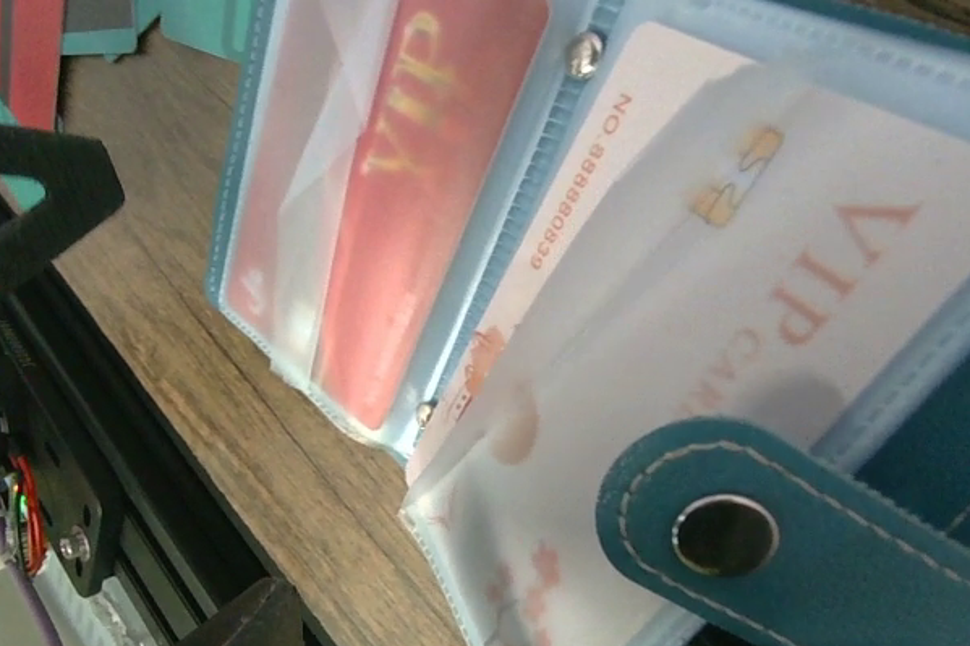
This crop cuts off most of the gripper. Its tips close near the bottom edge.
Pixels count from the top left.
Prompt: left/right distance from the fingertips to the red VIP card at (426, 178)
Response: Left: 0.3 inches.

Prompt: What do the fingertips have to move, sideways, up/down and forward/back, to reach the white VIP card at (782, 292)?
Response: Right: 1.4 inches, up: 2.0 inches and back: 0.0 inches.

Prompt: In the direction the gripper is pointing, how far off is the red VIP card at (426, 178)?
Response: 1.7 inches.

Prompt: Looking at this wrist-camera photo, should the end effector go up or down to be pointed right at the red VIP card at (426, 178)?
Response: Up.

